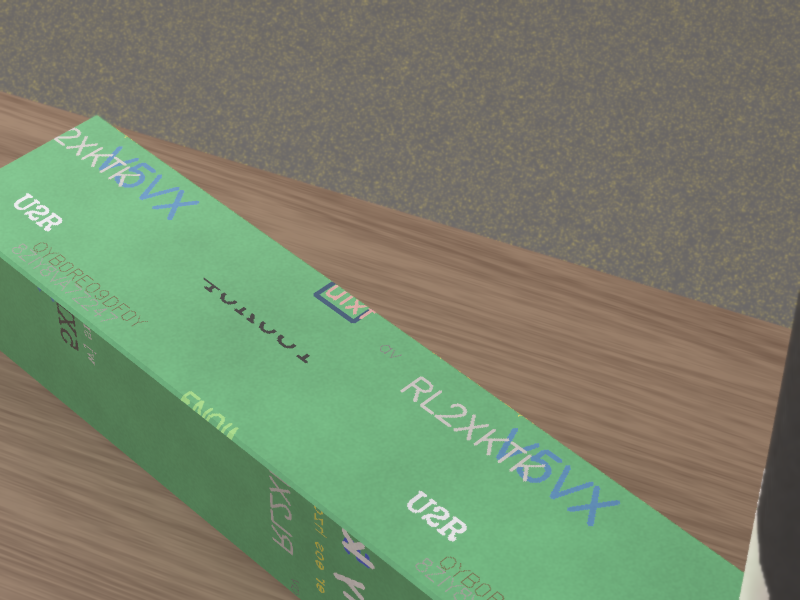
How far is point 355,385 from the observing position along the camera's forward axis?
0.448m

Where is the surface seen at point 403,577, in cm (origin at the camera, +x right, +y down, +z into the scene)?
(0.1, 5.4, 41.2)

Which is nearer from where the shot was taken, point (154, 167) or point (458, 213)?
point (154, 167)

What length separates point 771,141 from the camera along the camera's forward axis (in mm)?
1861

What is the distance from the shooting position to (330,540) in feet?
1.400

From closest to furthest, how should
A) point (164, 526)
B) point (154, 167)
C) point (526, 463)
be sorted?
point (526, 463) → point (164, 526) → point (154, 167)

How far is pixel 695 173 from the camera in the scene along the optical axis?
182.8cm

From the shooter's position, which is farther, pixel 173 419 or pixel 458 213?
pixel 458 213

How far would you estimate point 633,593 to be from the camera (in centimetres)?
40.8

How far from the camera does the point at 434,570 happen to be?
41.1cm

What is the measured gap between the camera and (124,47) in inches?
76.86

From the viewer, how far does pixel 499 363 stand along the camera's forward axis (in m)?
0.504

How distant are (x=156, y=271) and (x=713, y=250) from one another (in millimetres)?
1321

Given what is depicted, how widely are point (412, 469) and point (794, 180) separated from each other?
143.9 centimetres

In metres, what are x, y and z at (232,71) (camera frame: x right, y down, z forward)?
(-0.153, -0.209, 1.927)

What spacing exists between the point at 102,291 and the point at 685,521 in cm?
13.9

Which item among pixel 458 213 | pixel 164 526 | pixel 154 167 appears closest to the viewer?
pixel 164 526

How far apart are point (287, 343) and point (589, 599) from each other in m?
0.093

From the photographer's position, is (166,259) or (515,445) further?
(166,259)

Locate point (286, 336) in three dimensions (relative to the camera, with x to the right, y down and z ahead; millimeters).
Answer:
(-25, 8, 459)

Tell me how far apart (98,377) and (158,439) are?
0.068 feet

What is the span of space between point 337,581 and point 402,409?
0.038 meters

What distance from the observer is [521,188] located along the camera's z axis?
5.942ft
